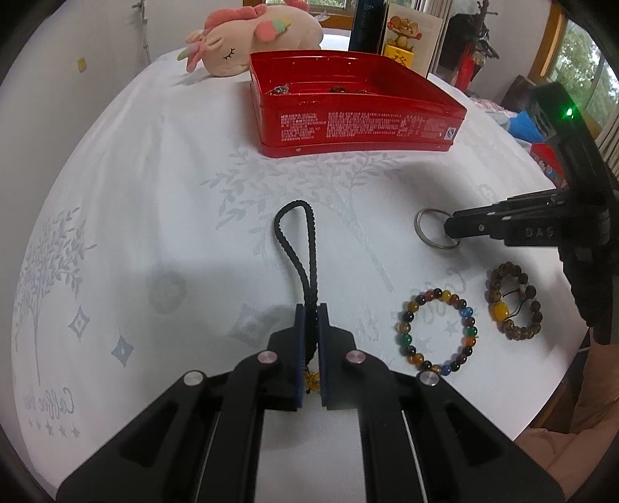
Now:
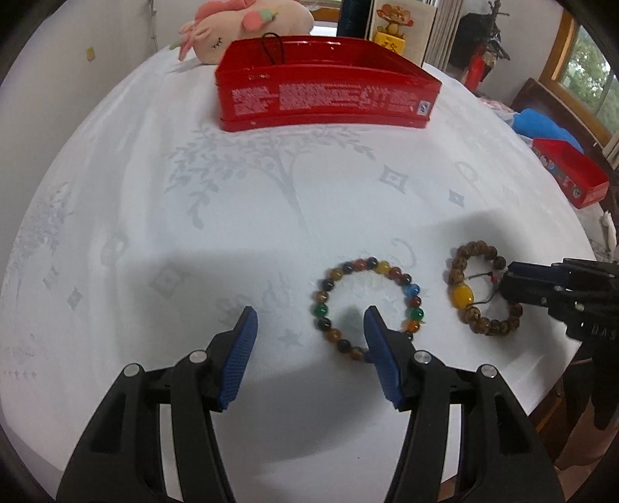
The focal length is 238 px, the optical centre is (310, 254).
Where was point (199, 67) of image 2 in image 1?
[208, 79]
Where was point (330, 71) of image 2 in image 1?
[376, 100]
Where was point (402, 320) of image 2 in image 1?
[461, 337]
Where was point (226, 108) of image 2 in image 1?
[270, 134]
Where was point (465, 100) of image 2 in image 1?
[471, 112]
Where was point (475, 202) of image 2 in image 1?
hidden
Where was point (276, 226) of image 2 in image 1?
[352, 264]
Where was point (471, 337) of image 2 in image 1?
[508, 344]
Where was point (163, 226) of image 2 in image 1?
[227, 267]
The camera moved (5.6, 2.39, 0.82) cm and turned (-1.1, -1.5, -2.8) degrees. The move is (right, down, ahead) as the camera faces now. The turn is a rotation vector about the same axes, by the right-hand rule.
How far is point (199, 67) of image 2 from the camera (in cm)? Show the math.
Match in image 1: (208, 79)
Lens distortion: too large to triangulate
Depth by eye ≈ 34.6 cm
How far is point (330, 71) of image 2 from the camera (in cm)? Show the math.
Match in image 1: (376, 100)
Lens distortion: too large to triangulate
Depth by eye ≈ 17.1 cm
